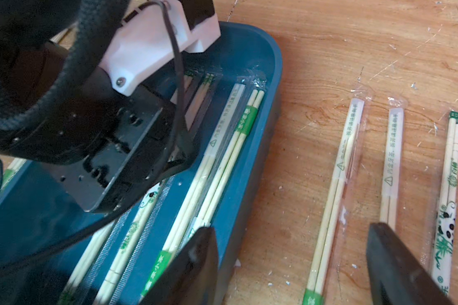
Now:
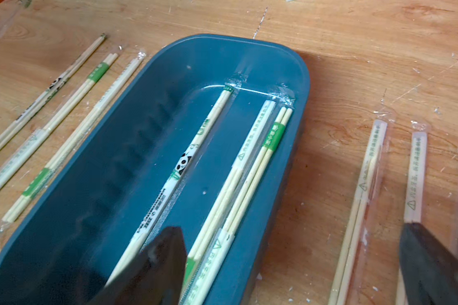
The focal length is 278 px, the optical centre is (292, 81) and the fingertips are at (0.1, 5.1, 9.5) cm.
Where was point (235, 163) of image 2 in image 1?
[207, 150]
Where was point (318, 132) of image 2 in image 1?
[295, 114]
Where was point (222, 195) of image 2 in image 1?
[195, 183]
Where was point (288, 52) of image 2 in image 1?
[262, 34]
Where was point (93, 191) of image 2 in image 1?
[53, 188]
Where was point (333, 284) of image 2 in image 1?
[312, 265]
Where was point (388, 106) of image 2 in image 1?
[365, 84]
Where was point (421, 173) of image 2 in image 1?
[398, 149]
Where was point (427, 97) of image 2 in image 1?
[404, 73]
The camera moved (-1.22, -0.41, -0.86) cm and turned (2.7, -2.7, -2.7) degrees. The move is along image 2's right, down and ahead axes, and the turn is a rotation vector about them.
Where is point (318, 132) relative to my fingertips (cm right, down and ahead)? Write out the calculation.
Same point in image 1: (295, 114)
Lens distortion: small
Corrected for the turn = (295, 114) rotated by (-2.7, 2.7, 2.7) degrees = (306, 128)
Disparity in x = 306 - 318 = -12 px
Pixels from centre = 306 - 292 = 14 px
Depth = (focal length * move right - pixels from centre * move ahead) / disparity = (278 * (-1.22) - 14 * (-0.86)) / (-12) = (-339.16 - (-12.04)) / (-12) = -327.12 / (-12) = 27.3 cm
Right of the camera ≈ 2.6 cm
Down from the camera ≈ 4.7 cm
From the fingertips = (right, down, depth) - fingertips = (2.6, 4.7, 27.3) - (0.1, 5.1, 9.5) = (2.5, -0.4, 17.8) cm
Is that point where the fingertips would close? no
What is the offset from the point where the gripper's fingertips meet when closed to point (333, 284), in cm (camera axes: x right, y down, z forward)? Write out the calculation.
Same point in image 1: (312, 265)
Lens distortion: small
Corrected for the turn = (312, 265) rotated by (-2.7, 2.7, 2.7) degrees = (317, 286)
Disparity in x = 317 - 333 = -16 px
Pixels from centre = 317 - 292 = 25 px
Depth = (focal length * move right - pixels from centre * move ahead) / disparity = (278 * (-1.22) - 25 * (-0.86)) / (-16) = (-339.16 - (-21.5)) / (-16) = -317.66 / (-16) = 19.9 cm
Right of the camera ≈ 3.0 cm
Down from the camera ≈ 13.6 cm
From the fingertips = (right, down, depth) - fingertips = (3.0, 13.6, 19.9) - (0.1, 5.1, 9.5) = (2.9, 8.5, 10.4) cm
Is that point where the fingertips would close? no
